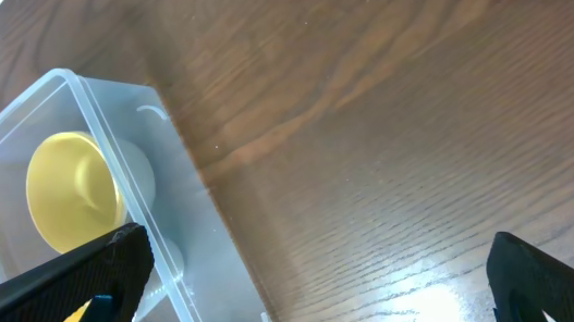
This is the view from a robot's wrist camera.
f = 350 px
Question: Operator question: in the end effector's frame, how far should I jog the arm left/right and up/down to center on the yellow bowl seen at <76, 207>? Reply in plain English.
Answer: Aligning the claw with the yellow bowl seen at <76, 207> in the gripper's own frame takes 9.5 inches to the left and 5.8 inches down.

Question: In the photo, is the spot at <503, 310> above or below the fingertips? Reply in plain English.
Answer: In the photo, the spot at <503, 310> is below the fingertips.

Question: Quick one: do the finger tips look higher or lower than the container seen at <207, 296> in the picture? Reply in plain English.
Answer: In the picture, the finger tips appear higher than the container seen at <207, 296>.

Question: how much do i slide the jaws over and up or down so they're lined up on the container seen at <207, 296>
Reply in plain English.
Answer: It needs 4.4 inches to the left and 9.3 inches down.

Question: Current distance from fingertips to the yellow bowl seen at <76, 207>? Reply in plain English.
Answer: approx 14.0 inches

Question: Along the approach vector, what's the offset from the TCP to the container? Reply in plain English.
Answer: 7.2 inches ahead.

